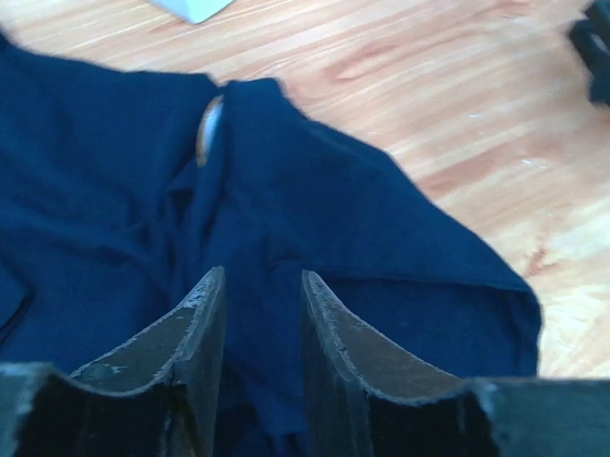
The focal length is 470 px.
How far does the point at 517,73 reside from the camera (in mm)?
308

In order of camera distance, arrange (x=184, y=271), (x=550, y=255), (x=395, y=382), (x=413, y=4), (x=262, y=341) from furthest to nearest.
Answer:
(x=413, y=4), (x=550, y=255), (x=184, y=271), (x=262, y=341), (x=395, y=382)

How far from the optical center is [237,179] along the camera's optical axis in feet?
0.63

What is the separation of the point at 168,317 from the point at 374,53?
0.26 metres

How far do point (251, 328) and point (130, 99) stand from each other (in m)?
0.16

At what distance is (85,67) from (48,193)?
0.304 ft

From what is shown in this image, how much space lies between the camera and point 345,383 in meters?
0.07

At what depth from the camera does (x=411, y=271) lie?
0.23 meters

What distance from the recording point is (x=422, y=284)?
23.8 centimetres

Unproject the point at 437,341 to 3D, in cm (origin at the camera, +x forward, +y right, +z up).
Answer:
(23.4, 6.3, -5.5)

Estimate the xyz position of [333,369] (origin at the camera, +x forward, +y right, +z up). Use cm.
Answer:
(7.9, 0.4, -2.3)

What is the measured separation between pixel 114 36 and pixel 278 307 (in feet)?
0.74

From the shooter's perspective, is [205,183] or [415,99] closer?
[205,183]

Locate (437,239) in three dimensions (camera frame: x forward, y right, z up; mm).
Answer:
(226, 61, -5)

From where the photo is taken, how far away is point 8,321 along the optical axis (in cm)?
21.7

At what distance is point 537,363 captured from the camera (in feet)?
0.76

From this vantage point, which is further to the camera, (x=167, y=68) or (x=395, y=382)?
(x=167, y=68)

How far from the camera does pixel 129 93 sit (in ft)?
0.88

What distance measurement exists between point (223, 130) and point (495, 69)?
0.672 feet

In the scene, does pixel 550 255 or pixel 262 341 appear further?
pixel 550 255

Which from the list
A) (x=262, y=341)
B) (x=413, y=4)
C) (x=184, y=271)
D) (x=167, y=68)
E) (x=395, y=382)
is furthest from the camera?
(x=413, y=4)

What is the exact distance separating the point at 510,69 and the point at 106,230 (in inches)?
10.39

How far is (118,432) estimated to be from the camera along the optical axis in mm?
46
